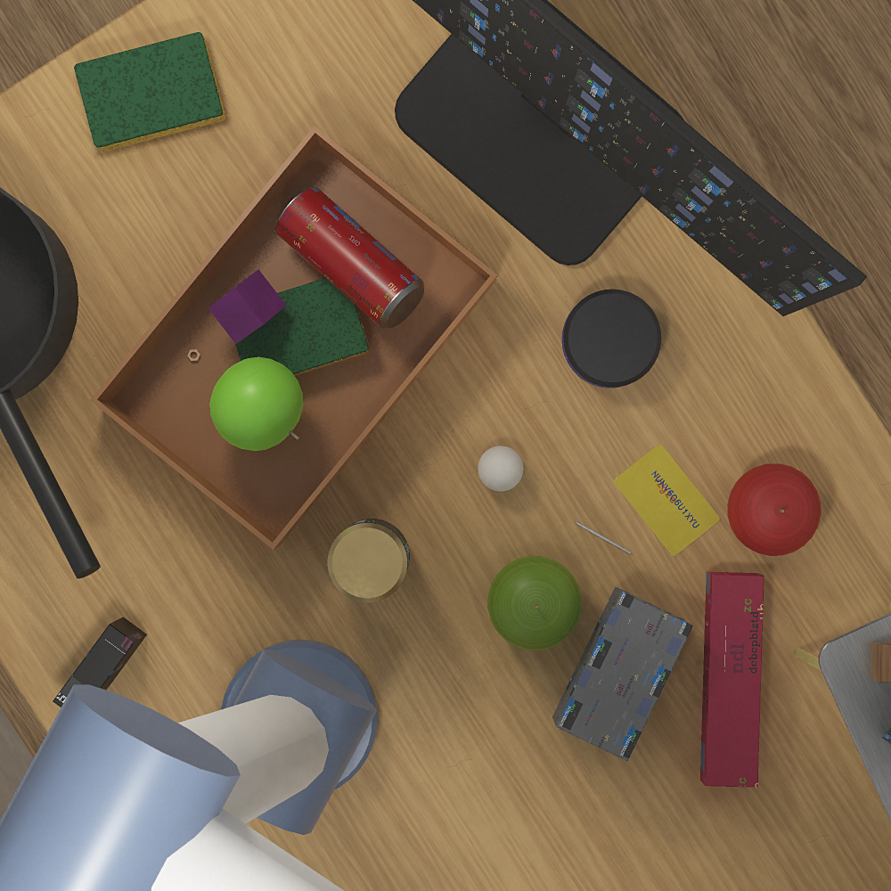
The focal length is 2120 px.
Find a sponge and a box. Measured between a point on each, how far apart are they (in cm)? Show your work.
Sponge: at (150, 92), depth ≈ 183.2 cm
Box: at (105, 658), depth ≈ 178.6 cm
Gap across the image ≈ 48.6 cm
Depth gap = 183.2 − 178.6 = 4.6 cm
Total distance = √(gap across the image² + depth gap²) = √(48.6² + 4.6²) = 48.8 cm
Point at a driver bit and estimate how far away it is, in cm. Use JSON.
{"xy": [603, 537], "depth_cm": 186.0}
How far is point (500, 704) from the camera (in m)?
1.862
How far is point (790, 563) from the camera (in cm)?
186.3
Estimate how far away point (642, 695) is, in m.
1.793
